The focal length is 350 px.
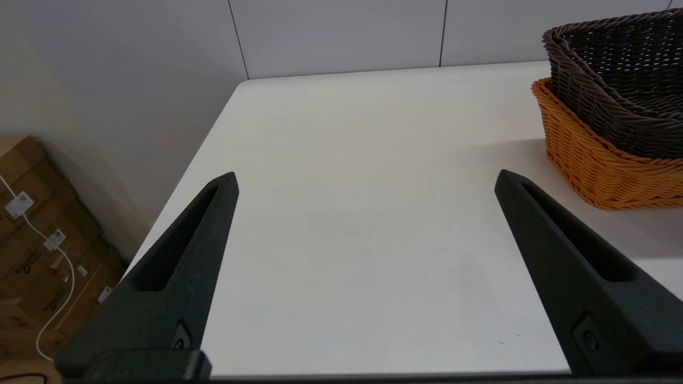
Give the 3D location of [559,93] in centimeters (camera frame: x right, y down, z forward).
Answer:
(25.2, -12.2, 40.4)

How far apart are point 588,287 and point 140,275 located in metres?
0.10

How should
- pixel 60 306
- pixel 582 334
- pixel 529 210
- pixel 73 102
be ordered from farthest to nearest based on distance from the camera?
pixel 73 102 → pixel 60 306 → pixel 529 210 → pixel 582 334

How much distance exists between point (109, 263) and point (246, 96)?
53.8 centimetres

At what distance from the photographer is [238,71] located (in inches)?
26.99

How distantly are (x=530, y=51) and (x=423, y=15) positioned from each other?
0.24 meters

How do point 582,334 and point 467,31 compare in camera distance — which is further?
point 467,31

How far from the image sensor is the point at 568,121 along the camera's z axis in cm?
36.3

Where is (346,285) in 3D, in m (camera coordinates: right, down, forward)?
(0.000, 0.084, 0.327)

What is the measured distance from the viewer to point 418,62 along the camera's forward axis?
0.70 m

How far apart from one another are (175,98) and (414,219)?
58.3 cm

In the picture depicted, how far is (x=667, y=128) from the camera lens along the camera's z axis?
11.65 inches

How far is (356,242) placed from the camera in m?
0.37

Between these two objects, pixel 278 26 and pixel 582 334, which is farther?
pixel 278 26

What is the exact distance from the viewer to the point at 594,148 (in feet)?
1.08

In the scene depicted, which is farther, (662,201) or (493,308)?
(662,201)

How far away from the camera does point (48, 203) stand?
2.142 feet

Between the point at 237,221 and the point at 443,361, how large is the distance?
0.26m

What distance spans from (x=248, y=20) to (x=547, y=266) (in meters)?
0.69

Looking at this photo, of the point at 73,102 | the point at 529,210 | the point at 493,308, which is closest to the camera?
the point at 529,210

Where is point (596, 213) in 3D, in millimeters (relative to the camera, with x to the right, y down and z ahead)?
(277, 18, 378)

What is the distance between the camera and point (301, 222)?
0.39 meters

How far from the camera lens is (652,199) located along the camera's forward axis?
35.2 cm
